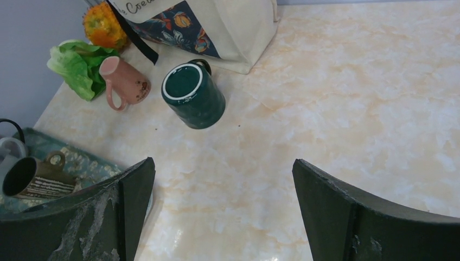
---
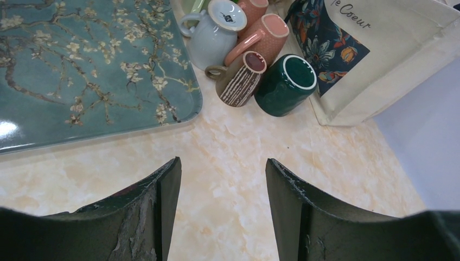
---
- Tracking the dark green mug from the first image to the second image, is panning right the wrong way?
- no
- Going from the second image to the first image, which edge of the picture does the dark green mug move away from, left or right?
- right
